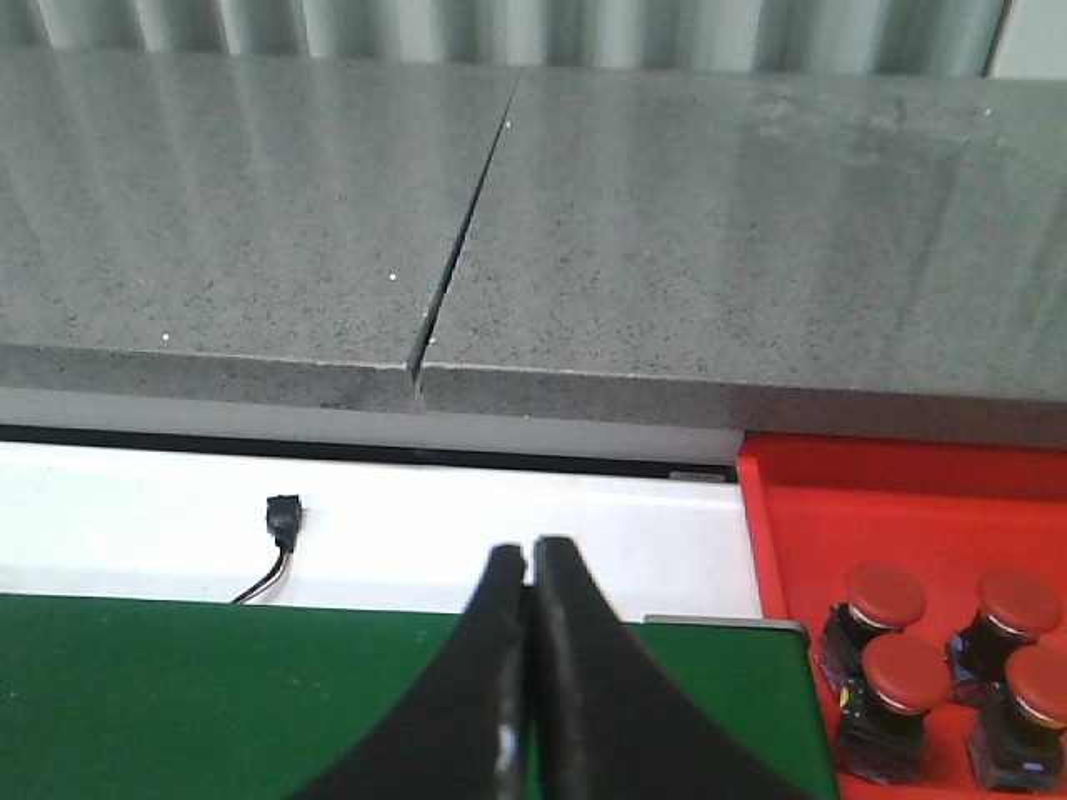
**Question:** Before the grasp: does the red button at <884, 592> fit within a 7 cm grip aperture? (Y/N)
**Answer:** Y

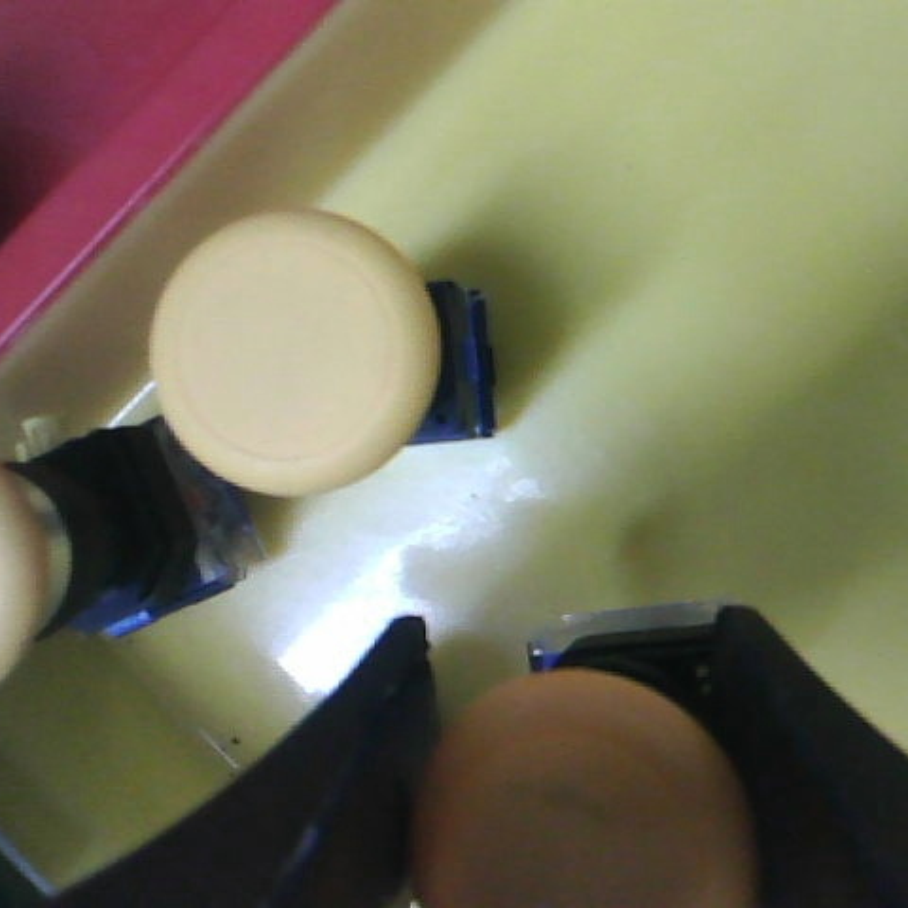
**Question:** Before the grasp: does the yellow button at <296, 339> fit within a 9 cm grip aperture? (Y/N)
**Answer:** Y

